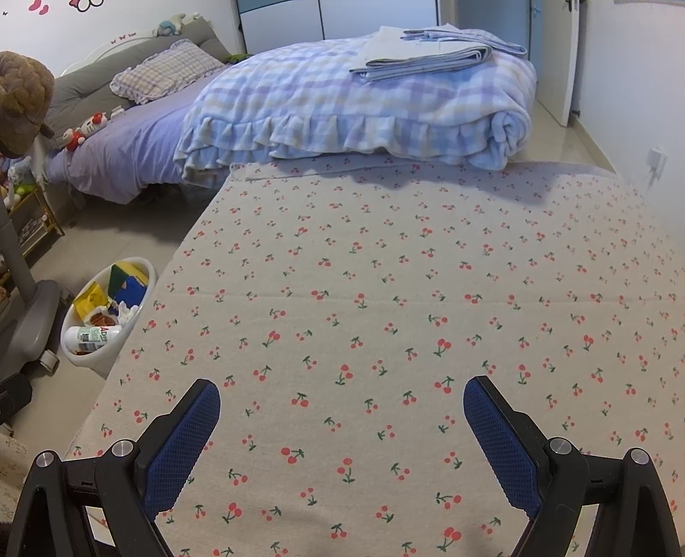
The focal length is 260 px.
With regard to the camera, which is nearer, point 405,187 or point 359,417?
point 359,417

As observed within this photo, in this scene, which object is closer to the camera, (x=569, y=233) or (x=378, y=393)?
(x=378, y=393)

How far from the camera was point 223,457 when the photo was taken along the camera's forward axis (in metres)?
0.200

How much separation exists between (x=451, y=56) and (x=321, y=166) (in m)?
0.289

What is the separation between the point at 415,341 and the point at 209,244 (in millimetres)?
310

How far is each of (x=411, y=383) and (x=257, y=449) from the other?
0.139 meters

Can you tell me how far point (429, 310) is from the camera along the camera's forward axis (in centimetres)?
27.9

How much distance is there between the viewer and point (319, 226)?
1.287 feet

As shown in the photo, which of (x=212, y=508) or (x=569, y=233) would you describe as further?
(x=569, y=233)

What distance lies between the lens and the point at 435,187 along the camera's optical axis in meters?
0.429

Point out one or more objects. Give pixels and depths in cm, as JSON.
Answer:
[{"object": "cherry-print cloth", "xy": [385, 279], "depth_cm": 31.4}, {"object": "folded checked blanket", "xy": [364, 99], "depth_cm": 38.7}]

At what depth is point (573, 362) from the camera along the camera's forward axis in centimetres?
21.1

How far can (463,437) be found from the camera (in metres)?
0.192

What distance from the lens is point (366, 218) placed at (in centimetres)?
39.2

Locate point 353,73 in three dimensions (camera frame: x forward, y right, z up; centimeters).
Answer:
(37.2, 1.9, 33.6)

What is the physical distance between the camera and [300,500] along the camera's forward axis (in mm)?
174

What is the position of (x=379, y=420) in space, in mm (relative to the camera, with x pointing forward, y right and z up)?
(213, 31, -107)

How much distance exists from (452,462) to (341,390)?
0.110 meters
